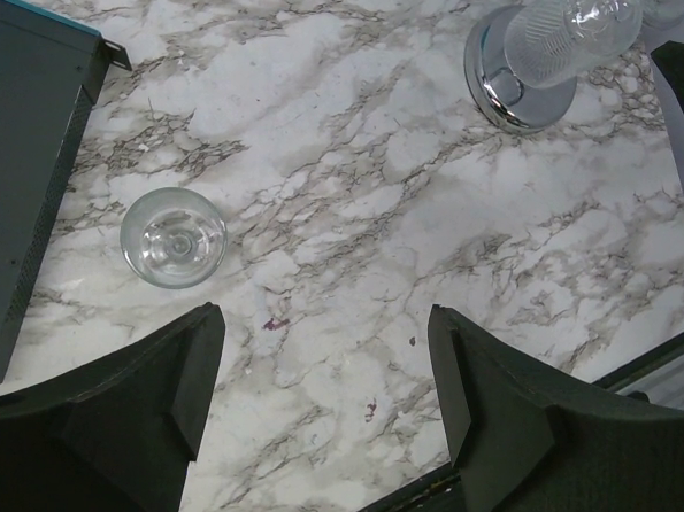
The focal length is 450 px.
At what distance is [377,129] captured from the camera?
1.546 feet

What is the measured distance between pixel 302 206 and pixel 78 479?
384 mm

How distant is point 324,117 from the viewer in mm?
453

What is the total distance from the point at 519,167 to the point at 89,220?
45.3 centimetres

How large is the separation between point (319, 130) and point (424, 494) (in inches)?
15.62

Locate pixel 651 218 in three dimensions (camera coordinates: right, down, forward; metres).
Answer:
(0.411, -0.050, 0.590)

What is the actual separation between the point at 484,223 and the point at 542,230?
0.081 meters

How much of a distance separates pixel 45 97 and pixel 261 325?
25.3 cm

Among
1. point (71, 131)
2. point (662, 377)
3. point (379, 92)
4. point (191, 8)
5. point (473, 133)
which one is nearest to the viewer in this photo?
point (71, 131)

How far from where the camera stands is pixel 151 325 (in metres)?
0.396

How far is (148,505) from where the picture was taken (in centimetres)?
9.3

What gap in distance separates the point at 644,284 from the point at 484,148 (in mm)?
292

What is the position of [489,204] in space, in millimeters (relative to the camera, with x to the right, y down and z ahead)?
(167, -58, 511)

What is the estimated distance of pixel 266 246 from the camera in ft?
1.413

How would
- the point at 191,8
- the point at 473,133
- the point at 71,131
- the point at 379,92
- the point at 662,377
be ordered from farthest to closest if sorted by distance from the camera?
1. the point at 662,377
2. the point at 473,133
3. the point at 379,92
4. the point at 191,8
5. the point at 71,131

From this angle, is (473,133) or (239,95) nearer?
(239,95)

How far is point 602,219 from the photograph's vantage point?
1.849 feet

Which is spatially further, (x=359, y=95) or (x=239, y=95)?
(x=359, y=95)

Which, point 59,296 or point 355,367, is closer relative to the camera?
point 59,296

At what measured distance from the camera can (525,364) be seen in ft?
0.305

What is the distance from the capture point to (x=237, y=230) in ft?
1.388

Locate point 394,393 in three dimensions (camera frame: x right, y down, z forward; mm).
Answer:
(55, 143, 466)

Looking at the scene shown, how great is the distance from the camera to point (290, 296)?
0.436 meters
